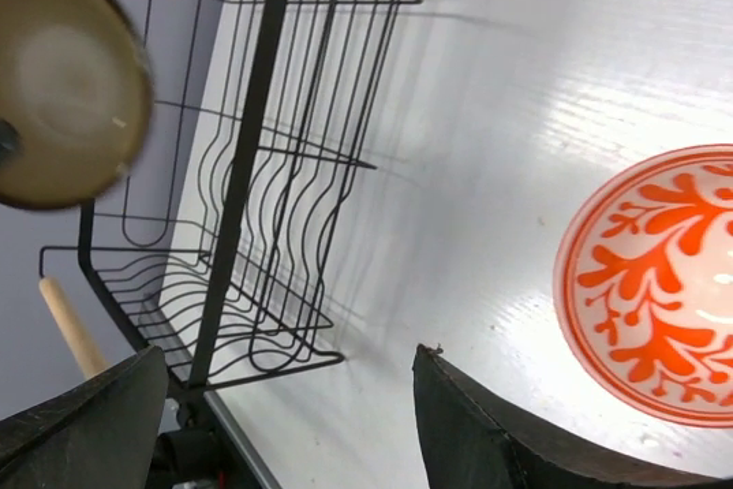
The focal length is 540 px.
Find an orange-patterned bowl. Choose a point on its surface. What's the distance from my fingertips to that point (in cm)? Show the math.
Where the fingertips would meet: at (287, 360), depth ≈ 14.9 cm
Orange-patterned bowl: at (643, 272), depth ≈ 26.6 cm
Ahead = object depth - fingertip depth = 26.6 - 14.9 = 11.7 cm
Right of the fingertips ≈ 17.4 cm
Down from the fingertips ≈ -2.9 cm
Straight-line distance = √(ahead² + right² + down²) = √(11.7² + 17.4² + (-2.9)²) = 21.2 cm
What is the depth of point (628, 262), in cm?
26.6
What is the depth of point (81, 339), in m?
0.449
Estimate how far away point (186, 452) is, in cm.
61.0
